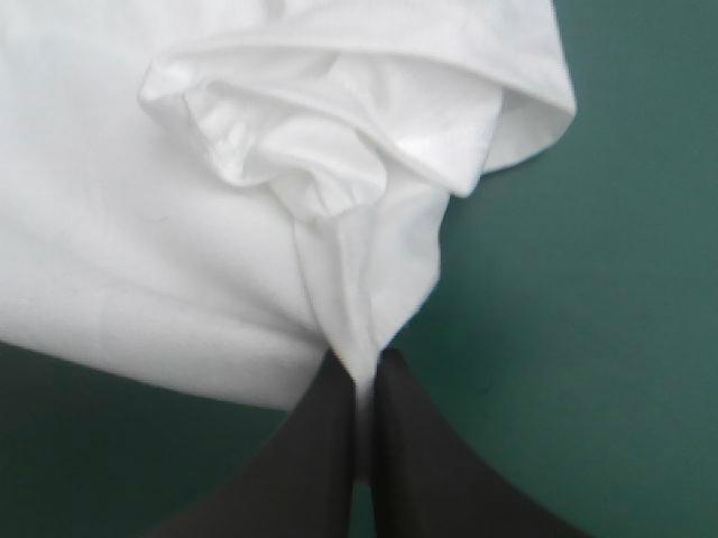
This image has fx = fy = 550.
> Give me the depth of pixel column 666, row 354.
Maybe 21.7 cm.
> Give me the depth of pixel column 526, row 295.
Maybe 22.3 cm.
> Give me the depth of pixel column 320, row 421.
Maybe 8.7 cm.
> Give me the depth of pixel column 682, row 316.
Maybe 21.6 cm.
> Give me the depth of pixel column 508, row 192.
Maybe 22.4 cm.
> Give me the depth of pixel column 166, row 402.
Maybe 24.3 cm.
